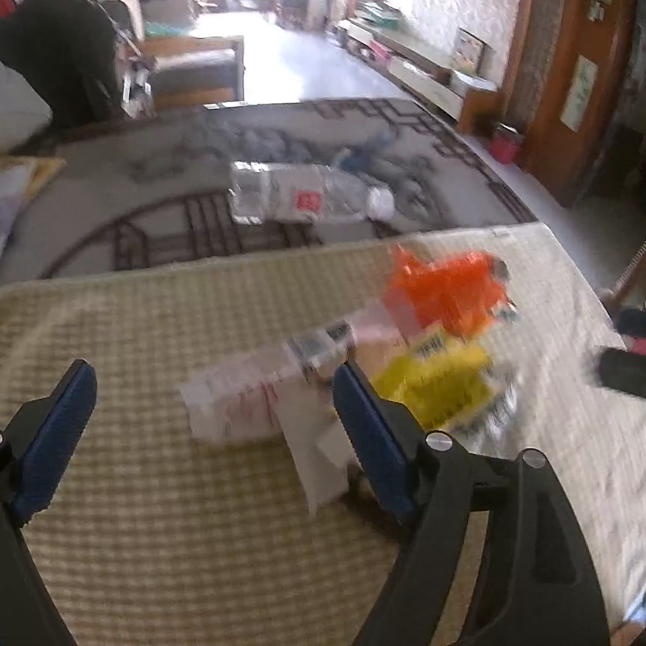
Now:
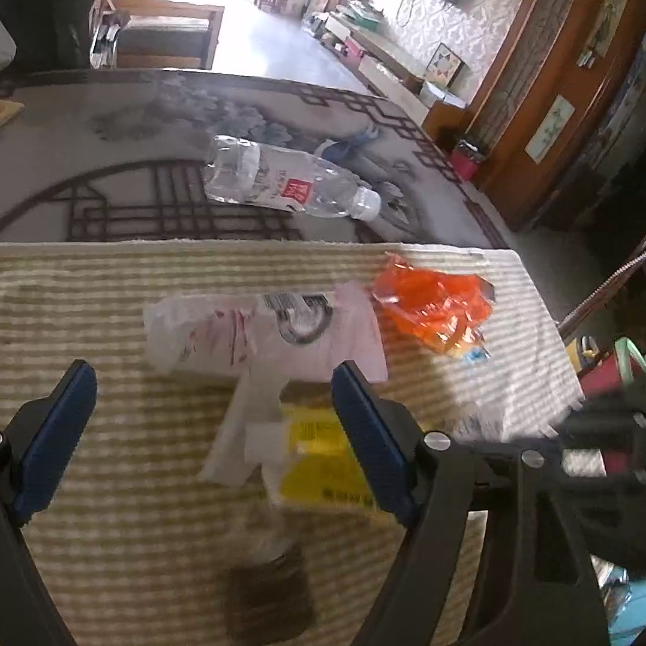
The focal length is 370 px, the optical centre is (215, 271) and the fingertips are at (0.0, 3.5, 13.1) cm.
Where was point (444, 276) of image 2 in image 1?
[456, 259]
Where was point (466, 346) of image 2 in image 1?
[491, 326]
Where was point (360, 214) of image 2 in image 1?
[376, 214]
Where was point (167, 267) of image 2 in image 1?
[200, 284]
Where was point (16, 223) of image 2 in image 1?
[71, 263]
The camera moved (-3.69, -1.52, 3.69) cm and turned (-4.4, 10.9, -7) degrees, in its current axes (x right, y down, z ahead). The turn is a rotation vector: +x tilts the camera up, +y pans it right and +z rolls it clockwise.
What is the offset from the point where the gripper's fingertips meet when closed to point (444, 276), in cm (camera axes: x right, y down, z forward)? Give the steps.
In image 1: (456, 259)
Lens distortion: significant, but it mostly cancels in the depth
With the camera's turn undone = (456, 259) rotated by (4.4, -10.9, 7) degrees = (368, 256)
Disparity in x = 368 - 444 = -76 px
Pixels from centre = 368 - 215 = 153 px
Depth = (focal length × move right - pixels from centre × move ahead) / disparity = (370 × (-3.69) - 153 × 3.69) / (-76) = (-1365.3 - 564.57) / (-76) = -1929.87 / (-76) = 25.4 cm
Right of the camera ≈ 18.3 cm
Down from the camera ≈ 0.4 cm
From the fingertips = (right, down, depth) - fingertips = (18.3, 0.4, 25.4) - (0.0, 3.5, 13.1) = (18.3, -3.1, 12.3) cm
Between the fingers? no
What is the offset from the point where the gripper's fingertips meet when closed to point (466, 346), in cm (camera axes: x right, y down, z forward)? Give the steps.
In image 1: (491, 326)
Lens distortion: significant, but it mostly cancels in the depth
With the camera's turn undone = (491, 326) rotated by (4.4, -10.9, 7) degrees = (386, 318)
Disparity in x = 386 - 466 = -80 px
Pixels from centre = 386 - 215 = 171 px
Depth = (focal length × move right - pixels from centre × move ahead) / disparity = (370 × (-3.69) - 171 × 3.69) / (-80) = (-1365.3 - 630.99) / (-80) = -1996.29 / (-80) = 25.0 cm
Right of the camera ≈ 20.9 cm
Down from the camera ≈ 6.2 cm
From the fingertips = (right, down, depth) - fingertips = (20.9, 6.2, 25.0) - (0.0, 3.5, 13.1) = (20.9, 2.7, 11.9) cm
Between the fingers? no
